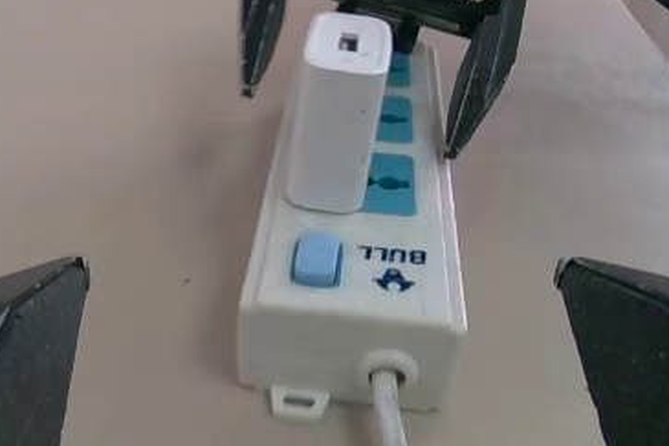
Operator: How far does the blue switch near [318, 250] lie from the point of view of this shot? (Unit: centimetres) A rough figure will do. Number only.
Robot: 19
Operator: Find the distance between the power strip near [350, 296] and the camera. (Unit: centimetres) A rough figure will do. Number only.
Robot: 18
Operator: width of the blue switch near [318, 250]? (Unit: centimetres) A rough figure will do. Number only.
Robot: 1
